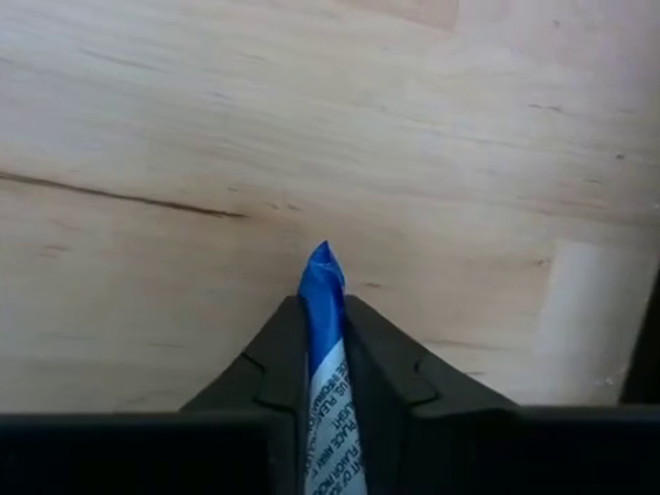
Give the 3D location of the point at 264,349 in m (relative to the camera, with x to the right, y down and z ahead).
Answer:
(-0.011, 0.017, 0.075)

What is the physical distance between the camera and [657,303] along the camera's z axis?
142 mm

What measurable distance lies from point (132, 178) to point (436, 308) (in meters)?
0.084

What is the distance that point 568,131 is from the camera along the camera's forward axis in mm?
123

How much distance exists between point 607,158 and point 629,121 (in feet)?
0.037

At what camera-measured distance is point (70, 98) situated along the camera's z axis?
0.087 meters

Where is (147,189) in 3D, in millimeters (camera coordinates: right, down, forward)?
(-40, -13, 95)

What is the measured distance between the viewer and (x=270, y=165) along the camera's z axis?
0.102 m

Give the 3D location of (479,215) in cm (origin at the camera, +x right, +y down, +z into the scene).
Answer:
(3.9, -0.9, 12.1)

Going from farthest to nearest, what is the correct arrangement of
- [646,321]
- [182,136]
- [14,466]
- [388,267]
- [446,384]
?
[646,321], [388,267], [182,136], [446,384], [14,466]

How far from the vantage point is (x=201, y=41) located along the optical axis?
92mm

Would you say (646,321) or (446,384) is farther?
(646,321)

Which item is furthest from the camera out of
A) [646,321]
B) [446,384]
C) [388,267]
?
[646,321]

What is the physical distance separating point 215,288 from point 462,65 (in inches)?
3.17

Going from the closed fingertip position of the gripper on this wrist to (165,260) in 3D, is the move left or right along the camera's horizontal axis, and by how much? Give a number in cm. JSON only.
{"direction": "left", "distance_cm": 3.8}

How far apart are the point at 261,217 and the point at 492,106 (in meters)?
0.064

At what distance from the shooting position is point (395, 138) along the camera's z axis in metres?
0.110

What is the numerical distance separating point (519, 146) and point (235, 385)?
0.315 feet

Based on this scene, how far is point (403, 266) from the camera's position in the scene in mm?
118

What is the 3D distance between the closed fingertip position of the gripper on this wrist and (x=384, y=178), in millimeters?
37

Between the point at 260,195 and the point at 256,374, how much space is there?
4.8 centimetres

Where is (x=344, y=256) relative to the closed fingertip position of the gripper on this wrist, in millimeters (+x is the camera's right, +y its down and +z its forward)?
(3, -15, 2)

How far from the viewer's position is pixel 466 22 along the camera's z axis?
0.109 m

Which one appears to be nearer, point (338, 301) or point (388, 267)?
point (338, 301)

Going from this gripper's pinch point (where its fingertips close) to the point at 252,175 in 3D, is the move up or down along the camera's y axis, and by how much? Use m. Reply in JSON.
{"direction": "up", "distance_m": 0.034}

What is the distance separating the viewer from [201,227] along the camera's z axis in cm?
10.1

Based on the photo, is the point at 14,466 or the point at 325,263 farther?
the point at 325,263
